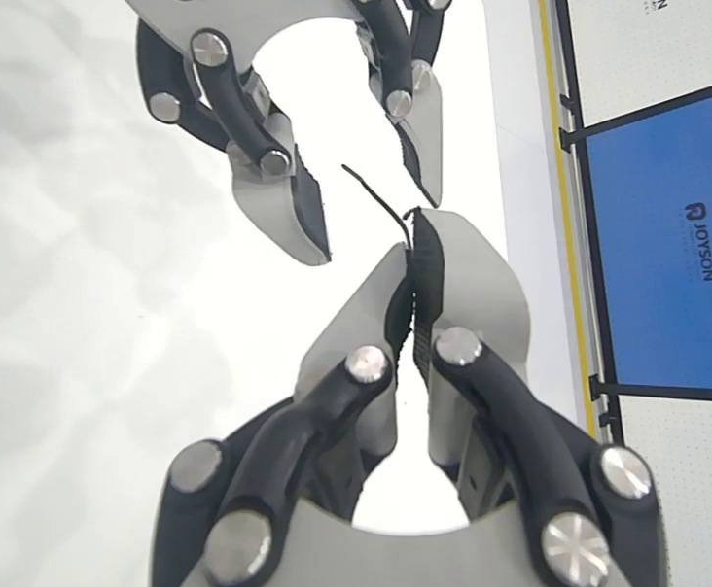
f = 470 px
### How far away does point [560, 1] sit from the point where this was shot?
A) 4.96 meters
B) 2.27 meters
B) 2.27 meters

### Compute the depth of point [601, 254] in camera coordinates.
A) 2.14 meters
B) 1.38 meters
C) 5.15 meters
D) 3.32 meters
A) 2.14 meters

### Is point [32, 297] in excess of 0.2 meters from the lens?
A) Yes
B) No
A) Yes

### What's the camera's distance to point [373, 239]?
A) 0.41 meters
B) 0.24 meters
A) 0.41 meters

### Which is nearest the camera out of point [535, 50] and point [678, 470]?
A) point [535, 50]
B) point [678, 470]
B) point [678, 470]

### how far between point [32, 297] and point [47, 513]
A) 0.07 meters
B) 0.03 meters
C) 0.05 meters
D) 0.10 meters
D) 0.10 meters

